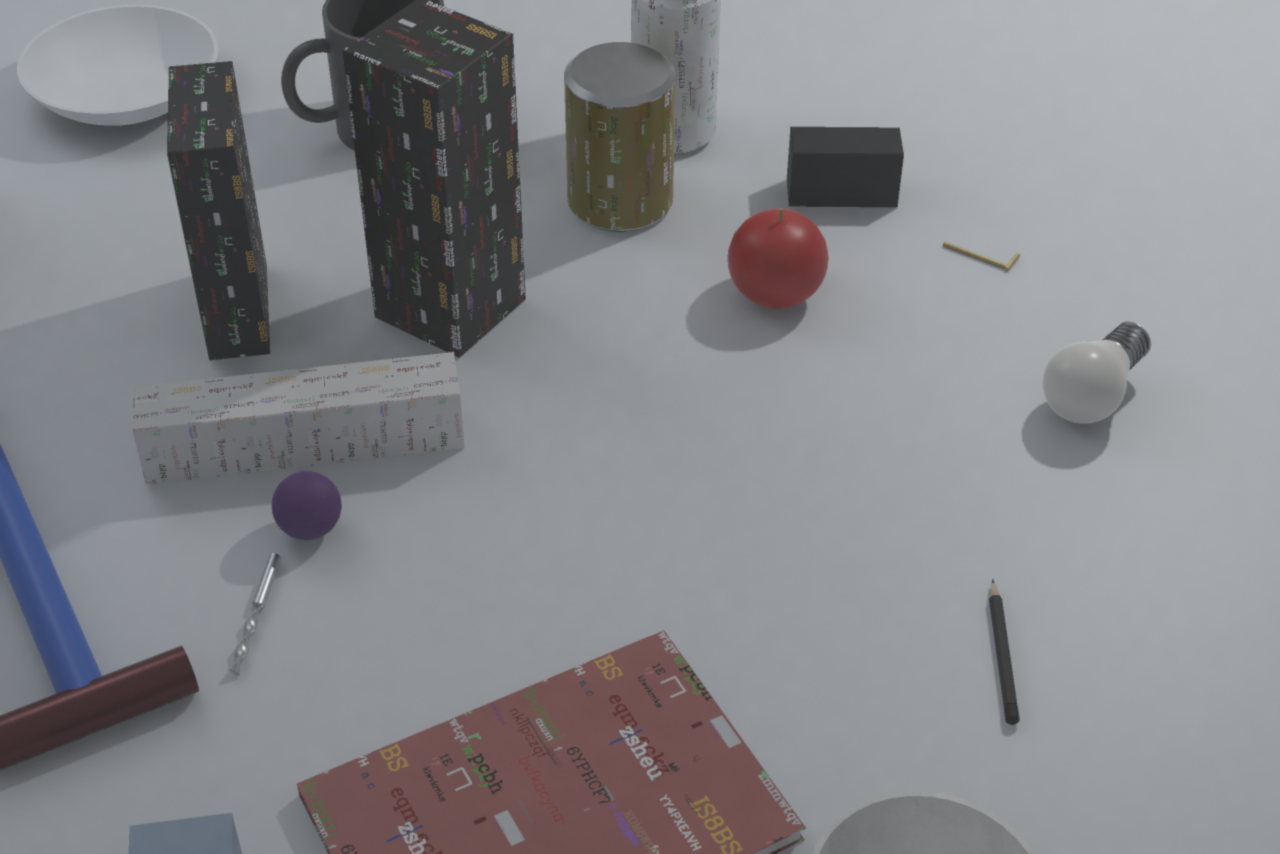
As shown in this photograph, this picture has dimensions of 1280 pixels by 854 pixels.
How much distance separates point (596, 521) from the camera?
43.56 inches

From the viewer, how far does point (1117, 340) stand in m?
1.168

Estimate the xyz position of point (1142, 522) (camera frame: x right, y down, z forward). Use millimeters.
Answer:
(294, 56, 1108)

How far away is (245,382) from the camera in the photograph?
112.4cm

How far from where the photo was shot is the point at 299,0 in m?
1.518

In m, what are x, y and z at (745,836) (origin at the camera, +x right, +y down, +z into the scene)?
(0.052, 0.203, 0.937)

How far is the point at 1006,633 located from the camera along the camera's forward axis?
40.95 inches

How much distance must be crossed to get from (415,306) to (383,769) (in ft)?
1.134

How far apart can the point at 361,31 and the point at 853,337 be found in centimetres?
43.8

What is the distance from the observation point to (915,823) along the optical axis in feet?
3.037

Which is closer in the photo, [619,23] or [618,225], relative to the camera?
[618,225]

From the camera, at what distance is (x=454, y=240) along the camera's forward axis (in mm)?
1146

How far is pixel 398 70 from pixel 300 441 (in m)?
0.225

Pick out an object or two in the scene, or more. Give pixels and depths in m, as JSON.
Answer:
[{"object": "book", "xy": [565, 773], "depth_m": 0.964}, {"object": "pencil", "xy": [1003, 657], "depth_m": 1.025}]

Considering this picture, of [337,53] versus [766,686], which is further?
[337,53]

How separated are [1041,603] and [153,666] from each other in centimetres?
48.6

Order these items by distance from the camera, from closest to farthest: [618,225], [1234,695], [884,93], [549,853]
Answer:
[549,853] < [1234,695] < [618,225] < [884,93]

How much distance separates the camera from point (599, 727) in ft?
3.232
